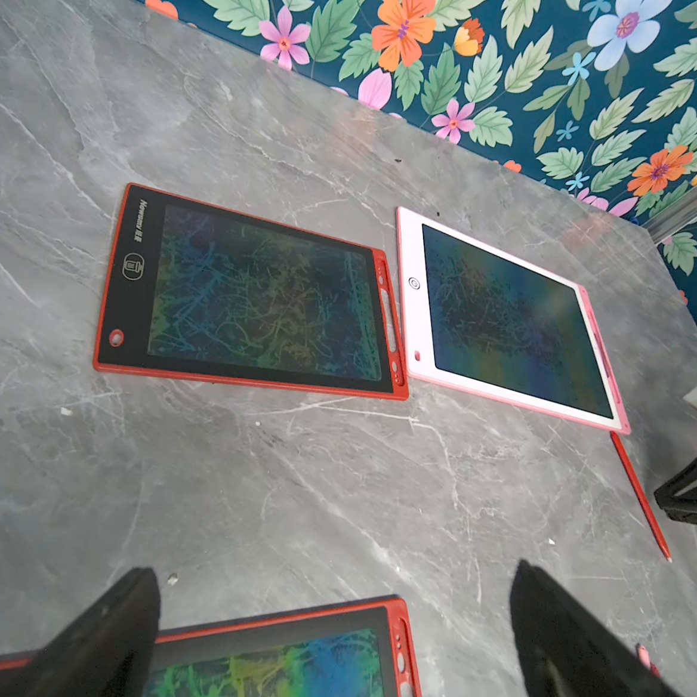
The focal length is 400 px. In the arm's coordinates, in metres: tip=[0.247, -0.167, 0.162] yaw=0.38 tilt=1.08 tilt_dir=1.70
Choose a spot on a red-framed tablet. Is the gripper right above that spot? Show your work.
Red-framed tablet: pixel (280, 669)
Where the gripper would land: (226, 605)
Gap right in the image ≈ 0.032 m
Gap up in the image ≈ -0.027 m
Image right, in the arm's axes = (cos(yaw), sin(yaw)) = (cos(0.38), sin(0.38)) = (0.929, 0.371)
Image up, in the arm's axes = (-sin(yaw), cos(yaw)) = (-0.371, 0.929)
Move = gap right × image right + gap up × image up = 0.032 × (0.929, 0.371) + (-0.027) × (-0.371, 0.929) = (0.040, -0.013) m
Goal = tip + move = (0.247, -0.167) + (0.040, -0.013) = (0.287, -0.180) m
Length of the move = √(0.040² + (-0.013)²) = 0.042 m
Lined up (within 0.02 m)? 0.042 ≥ 0.02, so no
